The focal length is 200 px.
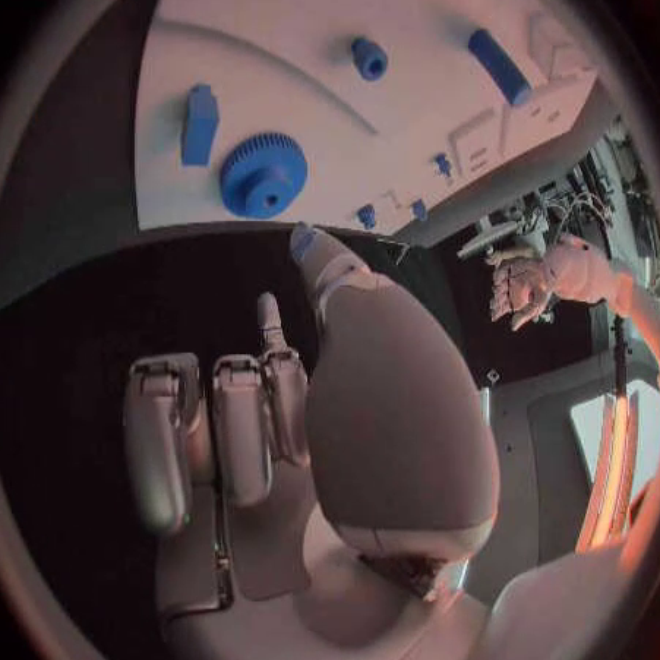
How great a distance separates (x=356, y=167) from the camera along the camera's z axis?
0.511ft

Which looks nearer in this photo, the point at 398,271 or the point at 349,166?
the point at 349,166

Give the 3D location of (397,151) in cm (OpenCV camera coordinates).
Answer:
(6.3, -13.2, 14.9)

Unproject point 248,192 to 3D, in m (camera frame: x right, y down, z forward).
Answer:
(-0.051, -0.071, 0.108)

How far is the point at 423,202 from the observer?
0.28m

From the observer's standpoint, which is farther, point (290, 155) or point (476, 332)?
point (476, 332)

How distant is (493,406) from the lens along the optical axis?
6.074 feet

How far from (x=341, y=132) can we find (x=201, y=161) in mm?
96

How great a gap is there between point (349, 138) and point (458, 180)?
224 mm

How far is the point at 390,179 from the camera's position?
0.625 feet

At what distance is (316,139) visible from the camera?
0.370 ft

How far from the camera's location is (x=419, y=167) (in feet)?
0.60

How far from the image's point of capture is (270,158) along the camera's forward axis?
99 mm

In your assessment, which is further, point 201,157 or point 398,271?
point 398,271

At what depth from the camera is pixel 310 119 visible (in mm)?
96

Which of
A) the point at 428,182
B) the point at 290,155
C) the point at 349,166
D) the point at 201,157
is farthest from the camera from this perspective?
the point at 428,182

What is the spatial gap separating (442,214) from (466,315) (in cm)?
226.1

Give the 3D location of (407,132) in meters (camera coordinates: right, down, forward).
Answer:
(0.066, -0.133, 0.128)

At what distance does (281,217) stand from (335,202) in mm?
60

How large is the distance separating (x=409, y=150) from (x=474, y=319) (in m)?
2.56

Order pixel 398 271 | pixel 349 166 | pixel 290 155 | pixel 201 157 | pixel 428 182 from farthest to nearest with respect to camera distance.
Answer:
pixel 398 271 > pixel 428 182 > pixel 349 166 > pixel 290 155 > pixel 201 157

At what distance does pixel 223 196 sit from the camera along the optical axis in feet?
0.36

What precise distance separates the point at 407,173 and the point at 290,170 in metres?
0.15
